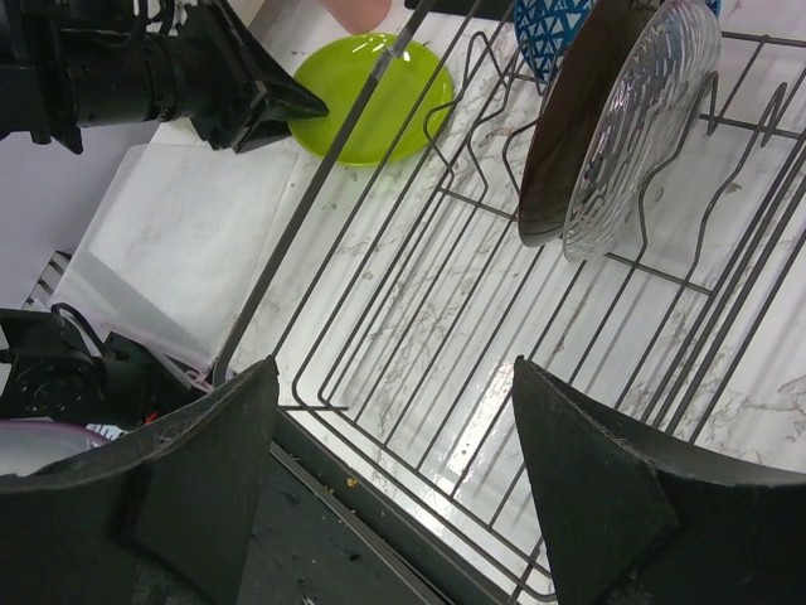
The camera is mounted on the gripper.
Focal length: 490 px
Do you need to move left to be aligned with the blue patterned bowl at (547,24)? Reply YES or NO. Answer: NO.
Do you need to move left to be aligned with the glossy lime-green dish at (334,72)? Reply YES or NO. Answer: YES.
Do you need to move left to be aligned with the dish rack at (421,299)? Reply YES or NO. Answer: NO.
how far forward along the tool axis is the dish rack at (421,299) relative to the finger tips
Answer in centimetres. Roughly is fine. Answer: 18 centimetres forward.
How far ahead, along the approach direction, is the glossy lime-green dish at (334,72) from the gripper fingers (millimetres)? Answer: 396 millimetres.
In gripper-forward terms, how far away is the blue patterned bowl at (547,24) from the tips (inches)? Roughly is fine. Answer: That'd be 10 inches.
